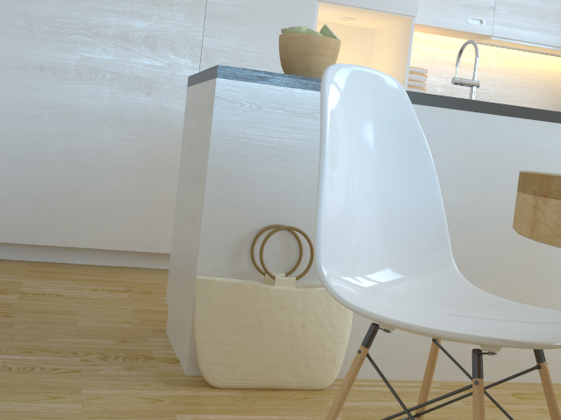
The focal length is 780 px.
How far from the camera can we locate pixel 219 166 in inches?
92.5

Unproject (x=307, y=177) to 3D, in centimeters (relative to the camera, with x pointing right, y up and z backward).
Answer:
(9, 10, -243)

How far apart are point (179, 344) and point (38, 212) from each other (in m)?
1.71

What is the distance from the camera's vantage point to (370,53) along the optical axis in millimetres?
4941

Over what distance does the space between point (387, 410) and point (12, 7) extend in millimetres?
2754

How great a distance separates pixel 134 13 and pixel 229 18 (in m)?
0.49

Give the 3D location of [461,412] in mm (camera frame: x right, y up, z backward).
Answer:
(537, -602, -2310)

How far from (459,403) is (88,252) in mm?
2371

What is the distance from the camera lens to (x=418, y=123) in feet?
5.30

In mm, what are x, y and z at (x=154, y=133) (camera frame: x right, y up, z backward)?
(-661, 400, -4068)

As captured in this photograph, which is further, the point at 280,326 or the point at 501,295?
the point at 501,295

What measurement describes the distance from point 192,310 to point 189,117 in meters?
0.76

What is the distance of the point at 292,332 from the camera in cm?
231

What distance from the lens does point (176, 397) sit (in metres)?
2.18

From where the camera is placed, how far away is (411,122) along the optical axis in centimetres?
161

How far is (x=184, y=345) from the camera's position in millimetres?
2461

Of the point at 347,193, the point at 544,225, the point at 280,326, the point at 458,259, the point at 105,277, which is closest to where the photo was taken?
the point at 544,225

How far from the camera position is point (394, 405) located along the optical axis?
7.58ft

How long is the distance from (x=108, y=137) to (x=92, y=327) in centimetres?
143

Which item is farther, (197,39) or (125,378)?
(197,39)

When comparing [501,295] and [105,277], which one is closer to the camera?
[501,295]

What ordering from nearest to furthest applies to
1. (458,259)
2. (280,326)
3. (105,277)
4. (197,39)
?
(280,326) → (458,259) → (105,277) → (197,39)

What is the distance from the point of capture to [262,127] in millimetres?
2373
